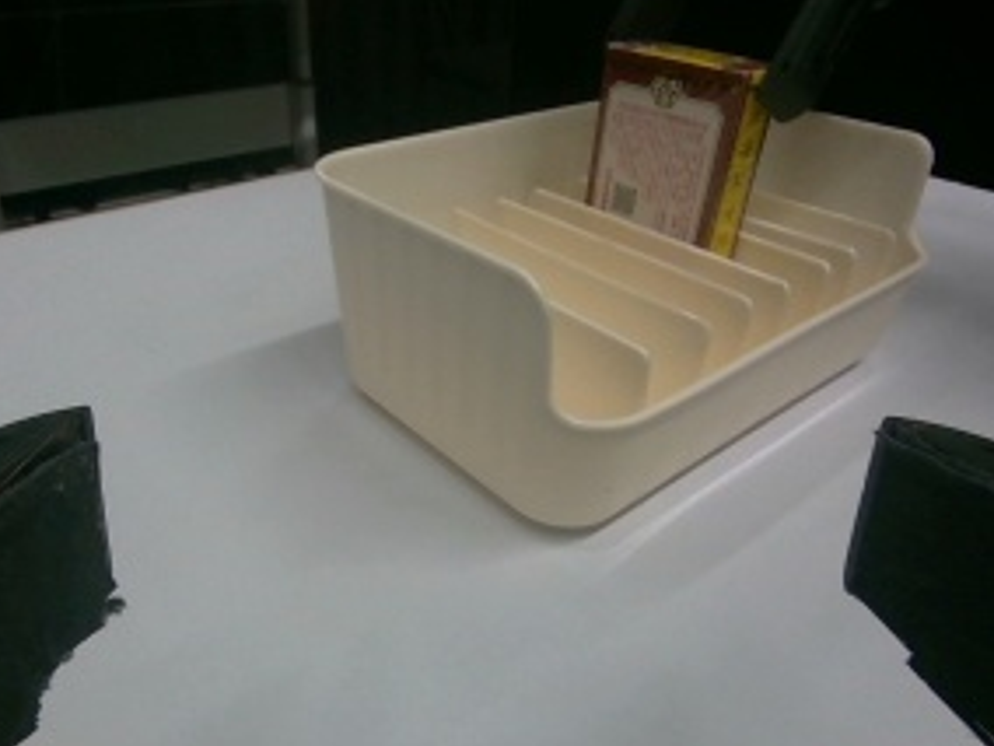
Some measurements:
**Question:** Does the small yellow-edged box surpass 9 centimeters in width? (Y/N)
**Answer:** N

